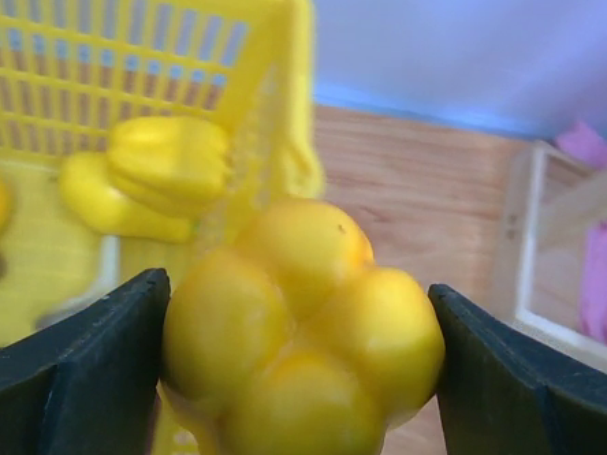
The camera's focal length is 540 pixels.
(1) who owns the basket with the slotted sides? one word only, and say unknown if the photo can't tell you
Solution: unknown
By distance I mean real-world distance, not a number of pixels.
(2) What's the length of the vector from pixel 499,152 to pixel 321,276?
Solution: About 608 millimeters.
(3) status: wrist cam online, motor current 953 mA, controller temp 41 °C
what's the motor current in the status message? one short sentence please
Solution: the motor current is 953 mA.
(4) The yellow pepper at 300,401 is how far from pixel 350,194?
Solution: About 473 millimeters.
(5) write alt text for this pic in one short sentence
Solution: a gripper holds a shiny yellow pepper beside a yellow plastic basket on a wooden surface.
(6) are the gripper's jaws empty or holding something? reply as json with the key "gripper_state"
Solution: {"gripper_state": "holding something"}
